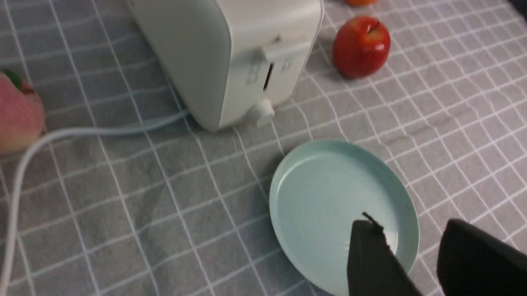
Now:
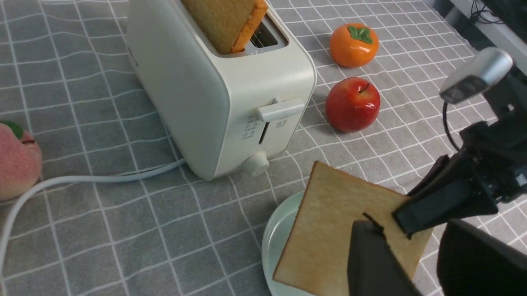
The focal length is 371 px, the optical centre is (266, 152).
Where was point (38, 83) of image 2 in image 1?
[31, 30]
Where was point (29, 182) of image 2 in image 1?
[33, 134]
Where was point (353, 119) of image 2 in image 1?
[361, 63]
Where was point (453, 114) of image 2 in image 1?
[465, 58]
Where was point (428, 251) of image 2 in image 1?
[432, 199]
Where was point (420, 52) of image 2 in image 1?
out of view
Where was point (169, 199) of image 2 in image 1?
[175, 151]
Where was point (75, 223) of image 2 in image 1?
[83, 176]
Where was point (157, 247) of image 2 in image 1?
[166, 199]
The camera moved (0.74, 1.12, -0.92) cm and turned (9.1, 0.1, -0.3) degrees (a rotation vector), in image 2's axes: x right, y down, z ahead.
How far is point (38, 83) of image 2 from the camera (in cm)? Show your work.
Match in image 1: (31, 30)
Lens distortion: small
Without the rotation = (31, 30) rotated by (-9.1, -0.1, 0.3) degrees = (40, 91)
Disparity in y = 91 - 83 = 8 px, too small to triangulate
Estimated depth ≈ 44.8 cm
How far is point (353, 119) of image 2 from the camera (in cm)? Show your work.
Match in image 1: (361, 63)
Lens distortion: small
Without the rotation = (361, 63) rotated by (-9.1, -0.1, 0.3) degrees = (358, 124)
Disparity in x = 358 - 353 = 5 px, too small to triangulate
Estimated depth ≈ 54.2 cm
